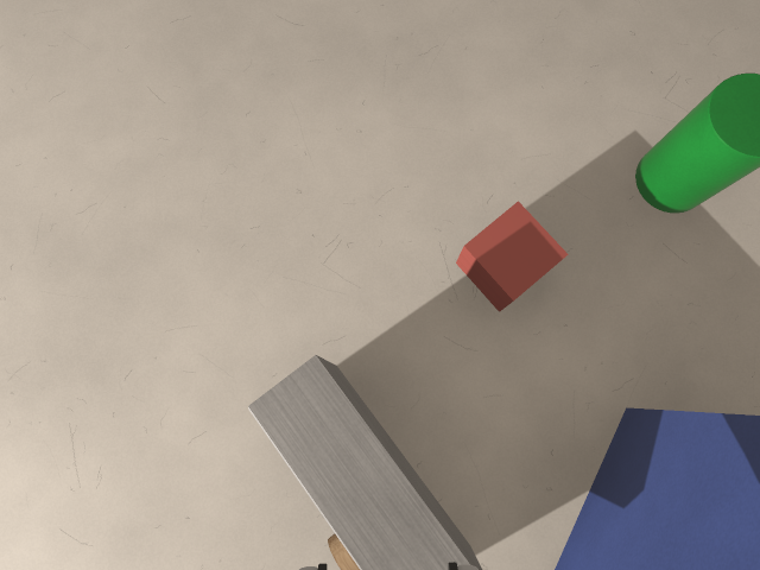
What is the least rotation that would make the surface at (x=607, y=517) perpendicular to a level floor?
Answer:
0°
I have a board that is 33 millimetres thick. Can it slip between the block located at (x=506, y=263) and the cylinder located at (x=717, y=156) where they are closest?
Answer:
yes
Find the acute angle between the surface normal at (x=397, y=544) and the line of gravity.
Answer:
0°
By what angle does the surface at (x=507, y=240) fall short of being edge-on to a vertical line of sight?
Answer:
90°
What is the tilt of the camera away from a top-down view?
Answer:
11°
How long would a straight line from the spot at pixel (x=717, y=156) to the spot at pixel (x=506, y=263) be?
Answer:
72 millimetres
